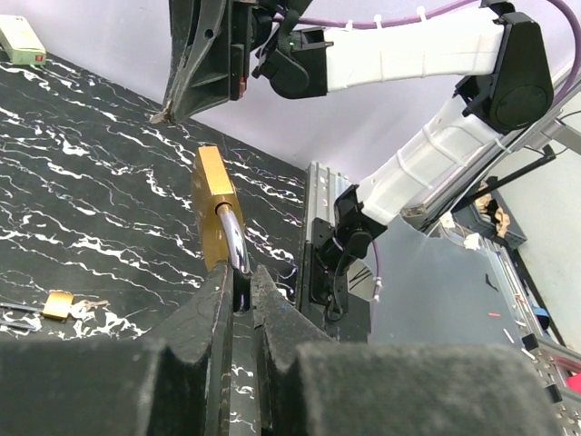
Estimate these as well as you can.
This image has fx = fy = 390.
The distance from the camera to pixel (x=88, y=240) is 50.2cm.
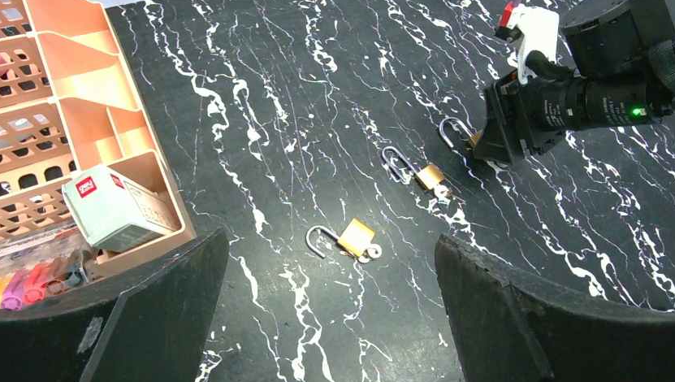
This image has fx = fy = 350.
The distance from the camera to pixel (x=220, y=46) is 47.7cm.
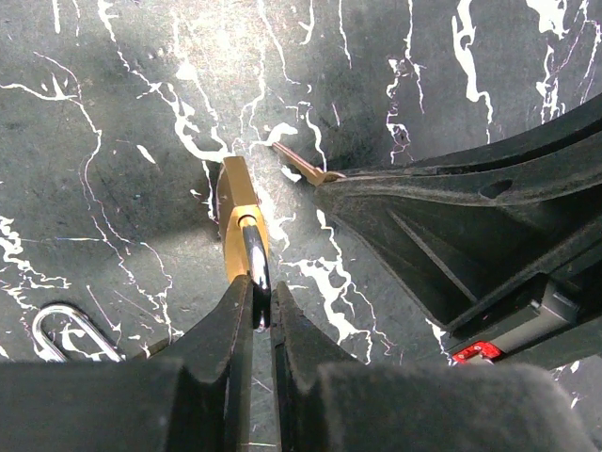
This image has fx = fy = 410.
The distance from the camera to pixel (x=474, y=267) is 14.8cm.
